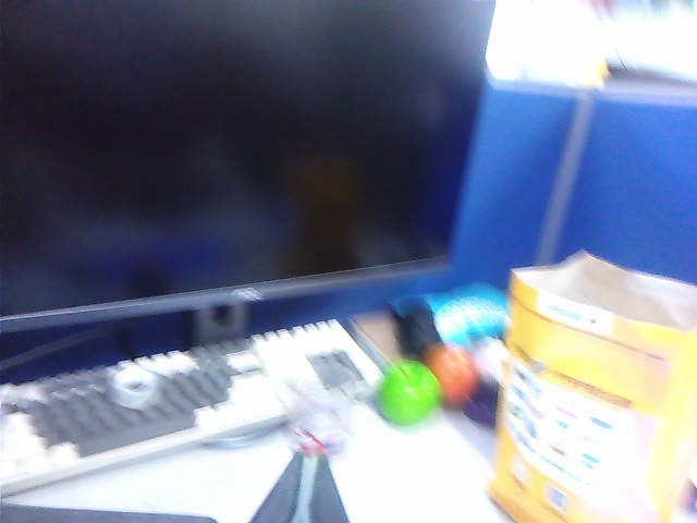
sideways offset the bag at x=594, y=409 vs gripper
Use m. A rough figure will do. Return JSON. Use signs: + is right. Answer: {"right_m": 0.20}
